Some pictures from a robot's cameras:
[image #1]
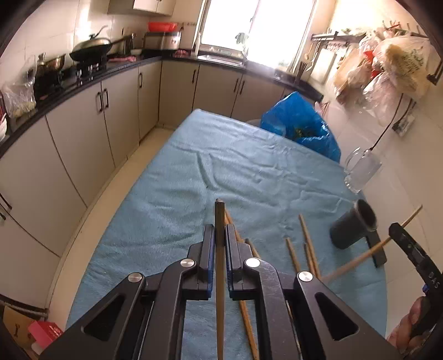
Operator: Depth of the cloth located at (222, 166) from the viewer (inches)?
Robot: Around 15.3 inches.
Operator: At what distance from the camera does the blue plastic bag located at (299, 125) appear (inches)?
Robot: Around 30.5 inches.
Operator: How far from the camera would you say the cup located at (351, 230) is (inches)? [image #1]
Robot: Around 10.6 inches.
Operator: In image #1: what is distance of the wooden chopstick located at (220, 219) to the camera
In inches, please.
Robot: Around 4.4 inches.
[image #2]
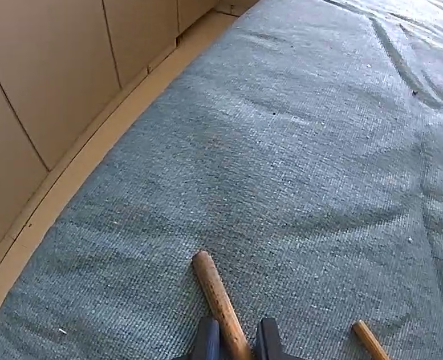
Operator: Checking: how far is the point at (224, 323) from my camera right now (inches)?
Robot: Around 4.6 inches.
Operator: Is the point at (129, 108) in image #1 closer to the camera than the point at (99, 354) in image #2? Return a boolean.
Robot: False
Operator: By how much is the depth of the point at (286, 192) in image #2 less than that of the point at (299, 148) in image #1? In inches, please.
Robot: 15.5 inches.
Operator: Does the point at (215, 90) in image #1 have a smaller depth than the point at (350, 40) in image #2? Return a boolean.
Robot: False
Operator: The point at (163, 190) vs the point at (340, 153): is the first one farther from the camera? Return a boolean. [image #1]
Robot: False
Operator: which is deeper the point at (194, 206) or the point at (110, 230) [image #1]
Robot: The point at (194, 206).
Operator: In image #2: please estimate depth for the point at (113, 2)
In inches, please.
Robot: Around 36.7 inches.
